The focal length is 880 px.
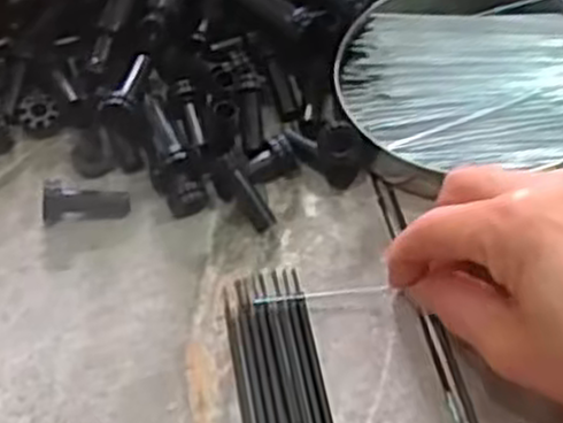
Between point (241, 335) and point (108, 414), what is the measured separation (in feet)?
0.204

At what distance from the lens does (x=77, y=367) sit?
354mm

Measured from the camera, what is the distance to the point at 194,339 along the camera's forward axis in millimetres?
364

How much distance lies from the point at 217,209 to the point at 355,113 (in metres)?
0.079

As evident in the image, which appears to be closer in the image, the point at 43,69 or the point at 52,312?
the point at 52,312

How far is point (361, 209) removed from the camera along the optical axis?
0.403 metres

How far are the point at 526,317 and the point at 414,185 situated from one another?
0.377 feet

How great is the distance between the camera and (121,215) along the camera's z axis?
38.9 centimetres

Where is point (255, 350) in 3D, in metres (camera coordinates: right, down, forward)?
(-0.011, 0.057, 0.365)

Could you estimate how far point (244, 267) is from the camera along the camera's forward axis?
1.253 ft

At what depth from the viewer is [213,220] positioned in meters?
0.391

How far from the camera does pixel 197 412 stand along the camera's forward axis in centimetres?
35.1

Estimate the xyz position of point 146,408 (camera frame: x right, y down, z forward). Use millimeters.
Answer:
(-53, 77, 349)

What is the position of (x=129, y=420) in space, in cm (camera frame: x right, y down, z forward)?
(-5.9, 8.1, 34.6)

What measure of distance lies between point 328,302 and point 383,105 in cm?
9.9

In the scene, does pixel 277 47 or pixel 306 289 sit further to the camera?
pixel 277 47

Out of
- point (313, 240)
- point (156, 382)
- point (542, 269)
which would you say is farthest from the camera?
point (313, 240)

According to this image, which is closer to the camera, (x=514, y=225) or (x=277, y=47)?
(x=514, y=225)

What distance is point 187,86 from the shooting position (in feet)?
1.329

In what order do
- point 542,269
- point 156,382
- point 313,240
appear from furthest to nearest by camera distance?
1. point 313,240
2. point 156,382
3. point 542,269

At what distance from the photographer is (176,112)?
40.4 cm

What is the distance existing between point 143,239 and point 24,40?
11.9cm

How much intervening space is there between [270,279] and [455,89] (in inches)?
5.05
